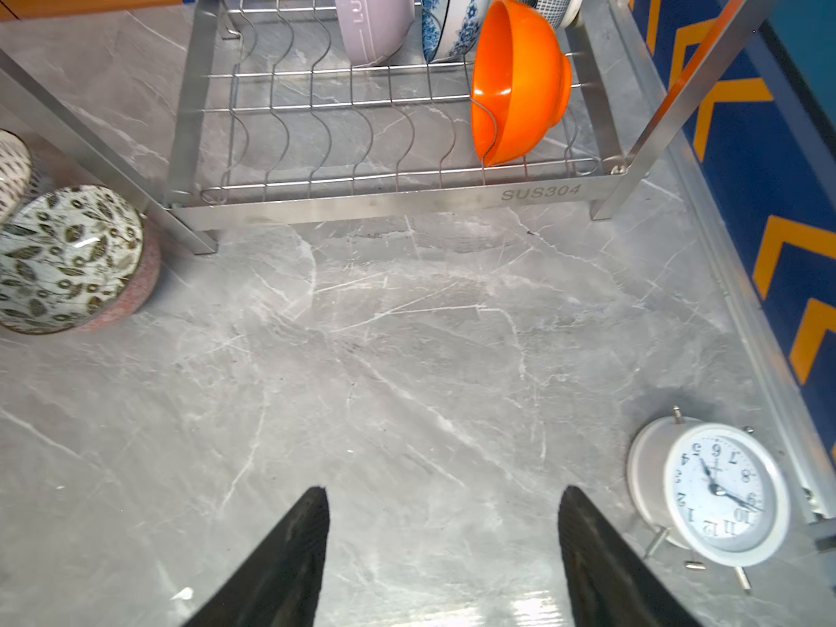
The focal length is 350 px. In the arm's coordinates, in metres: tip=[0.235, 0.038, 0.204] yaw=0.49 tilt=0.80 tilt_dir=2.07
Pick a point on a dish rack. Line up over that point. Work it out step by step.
Dish rack: pixel (387, 201)
Spot straight below the gripper: (447, 462)
Gap right in the image ≈ -0.051 m
Gap up in the image ≈ 0.183 m
Image right, in the arm's axes = (cos(yaw), sin(yaw)) = (cos(0.49), sin(0.49)) = (0.882, 0.471)
Image up, in the arm's axes = (-sin(yaw), cos(yaw)) = (-0.471, 0.882)
Move = gap right × image right + gap up × image up = -0.051 × (0.882, 0.471) + 0.183 × (-0.471, 0.882) = (-0.131, 0.137) m
New position = tip + move = (0.235, 0.038) + (-0.131, 0.137) = (0.104, 0.175) m
Distance to move = √((-0.131)² + 0.137²) = 0.190 m
Lined up before the move (within 0.02 m)? 0.190 ≥ 0.02, so no
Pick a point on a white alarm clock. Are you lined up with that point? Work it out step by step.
White alarm clock: pixel (724, 494)
Spot straight below the gripper: (447, 462)
Gap right in the image ≈ 0.183 m
Gap up in the image ≈ -0.014 m
Image right, in the arm's axes = (cos(yaw), sin(yaw)) = (cos(0.49), sin(0.49)) = (0.882, 0.471)
Image up, in the arm's axes = (-sin(yaw), cos(yaw)) = (-0.471, 0.882)
Move = gap right × image right + gap up × image up = 0.183 × (0.882, 0.471) + (-0.014) × (-0.471, 0.882) = (0.168, 0.074) m
New position = tip + move = (0.235, 0.038) + (0.168, 0.074) = (0.403, 0.112) m
Distance to move = √(0.168² + 0.074²) = 0.184 m
Lined up (within 0.02 m)? 0.184 ≥ 0.02, so no
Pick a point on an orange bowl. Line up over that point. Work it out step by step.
Orange bowl: pixel (523, 81)
Spot straight below the gripper: (447, 462)
Gap right in the image ≈ 0.050 m
Gap up in the image ≈ 0.234 m
Image right, in the arm's axes = (cos(yaw), sin(yaw)) = (cos(0.49), sin(0.49)) = (0.882, 0.471)
Image up, in the arm's axes = (-sin(yaw), cos(yaw)) = (-0.471, 0.882)
Move = gap right × image right + gap up × image up = 0.050 × (0.882, 0.471) + 0.234 × (-0.471, 0.882) = (-0.066, 0.230) m
New position = tip + move = (0.235, 0.038) + (-0.066, 0.230) = (0.169, 0.268) m
Distance to move = √((-0.066)² + 0.230²) = 0.239 m
Lined up before the move (within 0.02 m)? 0.239 ≥ 0.02, so no
